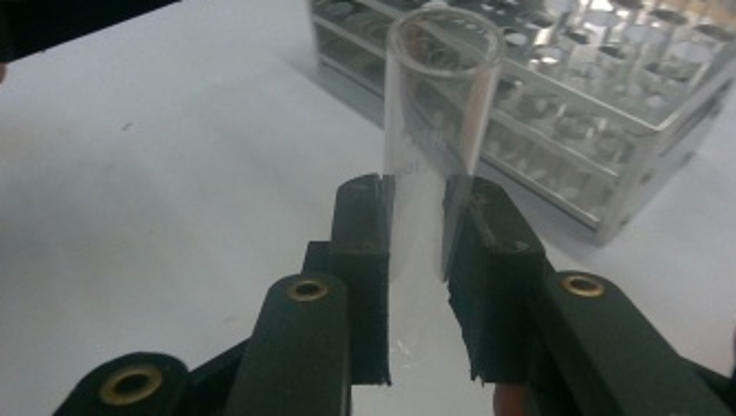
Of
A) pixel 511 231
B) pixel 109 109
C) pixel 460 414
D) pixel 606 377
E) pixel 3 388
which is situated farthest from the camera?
pixel 109 109

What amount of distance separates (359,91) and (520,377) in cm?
28.6

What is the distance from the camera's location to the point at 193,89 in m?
0.359

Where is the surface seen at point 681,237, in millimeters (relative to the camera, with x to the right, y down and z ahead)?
(159, 15, 237)

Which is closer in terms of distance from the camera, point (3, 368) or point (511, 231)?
point (511, 231)

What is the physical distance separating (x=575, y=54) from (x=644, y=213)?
3.69 inches

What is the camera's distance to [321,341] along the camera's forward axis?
6.2 centimetres

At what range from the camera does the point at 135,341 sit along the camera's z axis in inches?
8.77

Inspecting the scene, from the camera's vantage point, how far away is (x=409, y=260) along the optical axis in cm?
8.8

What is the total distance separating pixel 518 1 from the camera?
10.32 inches

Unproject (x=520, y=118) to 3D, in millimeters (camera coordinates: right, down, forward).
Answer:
(78, -45, 243)

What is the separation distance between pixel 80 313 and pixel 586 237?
0.255m

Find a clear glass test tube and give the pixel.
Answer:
(434, 122)

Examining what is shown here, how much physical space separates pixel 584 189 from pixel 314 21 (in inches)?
8.54

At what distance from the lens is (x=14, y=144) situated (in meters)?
0.330

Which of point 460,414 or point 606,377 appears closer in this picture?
point 606,377

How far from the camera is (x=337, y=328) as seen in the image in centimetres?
6.4

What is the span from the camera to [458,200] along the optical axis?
0.080 m
